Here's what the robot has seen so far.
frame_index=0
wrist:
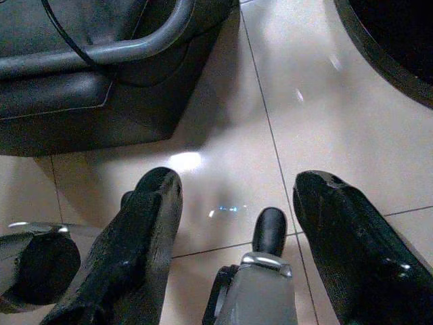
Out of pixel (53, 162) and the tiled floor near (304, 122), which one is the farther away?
Pixel (53, 162)
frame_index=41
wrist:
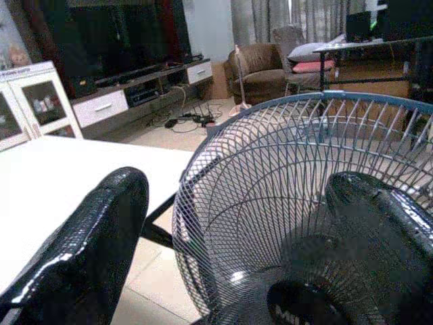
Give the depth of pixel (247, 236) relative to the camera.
Approx. 0.341 m
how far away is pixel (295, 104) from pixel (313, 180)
Approx. 0.077 m
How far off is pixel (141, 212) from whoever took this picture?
Approx. 0.093 m
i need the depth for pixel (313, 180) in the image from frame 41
Approx. 0.271 m
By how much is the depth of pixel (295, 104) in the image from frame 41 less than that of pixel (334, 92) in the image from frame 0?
0.340 m
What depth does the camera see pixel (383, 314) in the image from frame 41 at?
Approx. 0.075 m
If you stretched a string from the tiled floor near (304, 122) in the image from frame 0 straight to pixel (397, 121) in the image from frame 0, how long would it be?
Approx. 0.194 m
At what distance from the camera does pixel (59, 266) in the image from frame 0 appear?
Approx. 0.339 m
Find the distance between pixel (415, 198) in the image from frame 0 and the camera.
Approx. 0.575 m
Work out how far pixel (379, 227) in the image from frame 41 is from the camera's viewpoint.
Approx. 0.073 m
